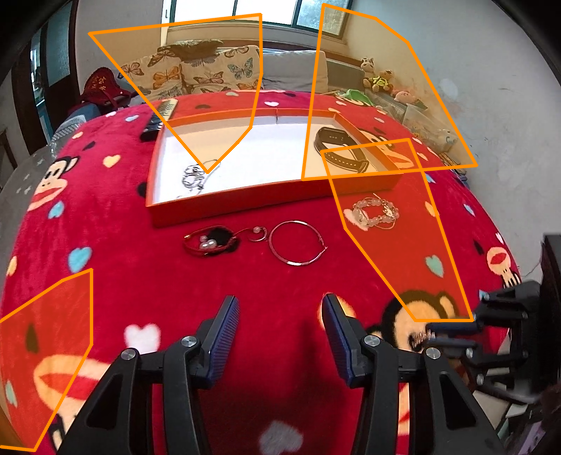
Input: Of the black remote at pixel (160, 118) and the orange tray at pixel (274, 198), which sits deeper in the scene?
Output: The black remote.
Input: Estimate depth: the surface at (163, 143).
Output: 240mm.
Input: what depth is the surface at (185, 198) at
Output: 168mm.
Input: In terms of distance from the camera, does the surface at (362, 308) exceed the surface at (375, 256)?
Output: Nope.
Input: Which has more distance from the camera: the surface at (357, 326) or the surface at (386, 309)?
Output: The surface at (386, 309).
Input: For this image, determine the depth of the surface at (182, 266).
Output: 163mm.
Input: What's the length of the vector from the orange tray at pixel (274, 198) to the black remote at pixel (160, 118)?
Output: 273mm.
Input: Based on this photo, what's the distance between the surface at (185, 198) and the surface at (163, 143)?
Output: 145mm.
